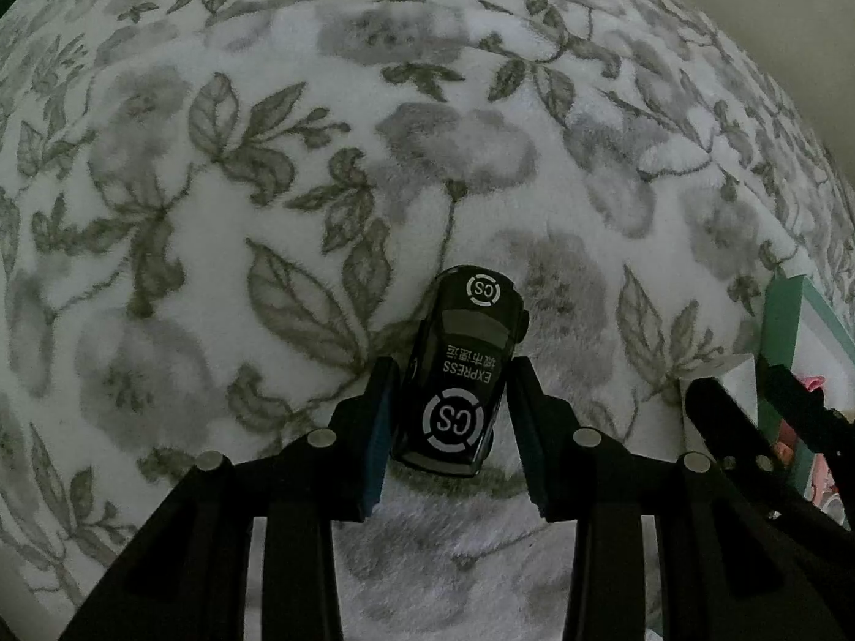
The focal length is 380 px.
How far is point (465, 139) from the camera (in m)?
0.154
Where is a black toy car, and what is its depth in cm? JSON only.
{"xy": [449, 397], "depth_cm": 10.4}
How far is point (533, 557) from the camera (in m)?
0.119
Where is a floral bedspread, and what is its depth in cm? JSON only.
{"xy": [278, 98], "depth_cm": 14.0}
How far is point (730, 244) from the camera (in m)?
0.178
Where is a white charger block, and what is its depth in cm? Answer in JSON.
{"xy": [734, 371], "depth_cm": 12.9}
